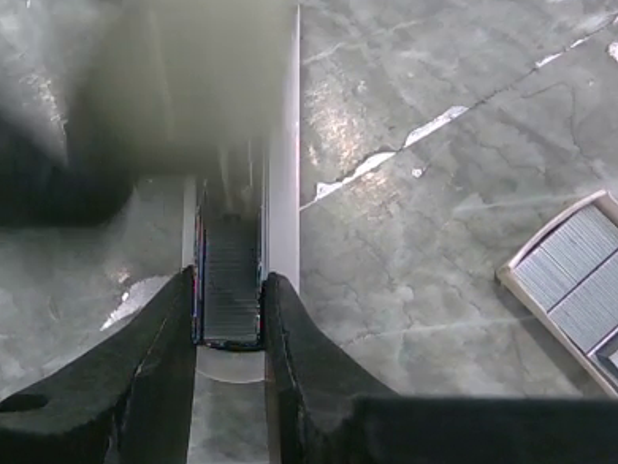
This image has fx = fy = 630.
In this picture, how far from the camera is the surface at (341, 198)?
16.6 centimeters
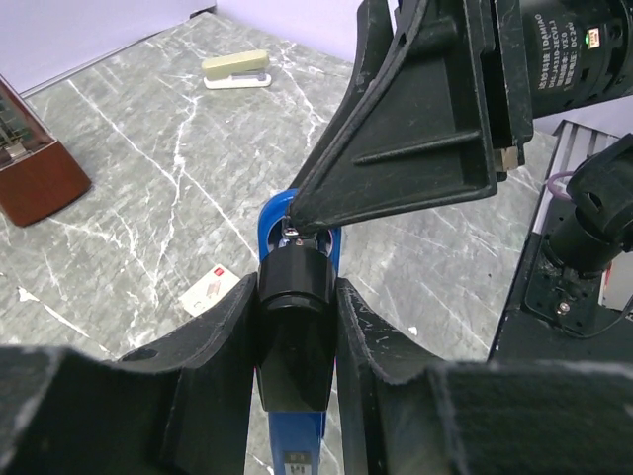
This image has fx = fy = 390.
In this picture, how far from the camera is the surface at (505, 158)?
15.2 centimeters
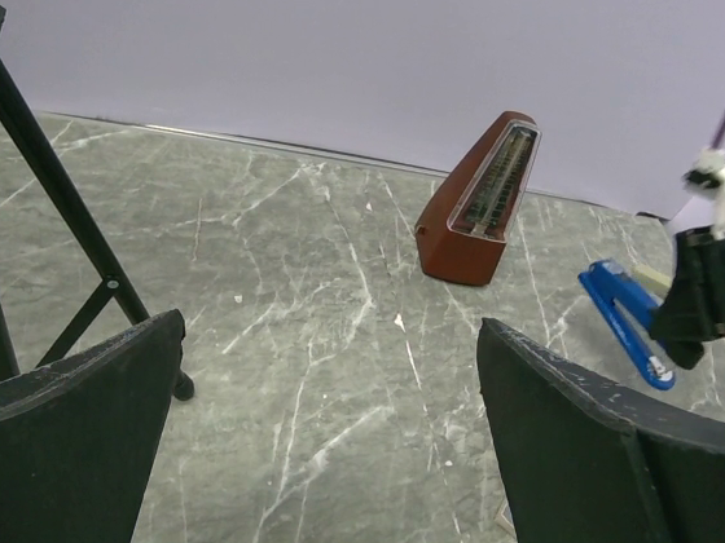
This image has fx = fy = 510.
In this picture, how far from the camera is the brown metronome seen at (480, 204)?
58.9 centimeters
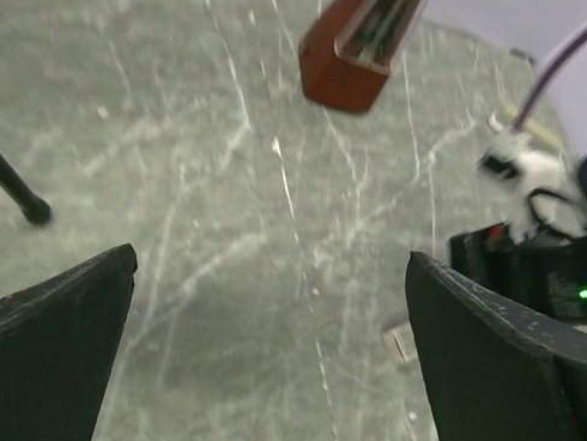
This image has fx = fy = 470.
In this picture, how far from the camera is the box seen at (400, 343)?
46.5 centimeters
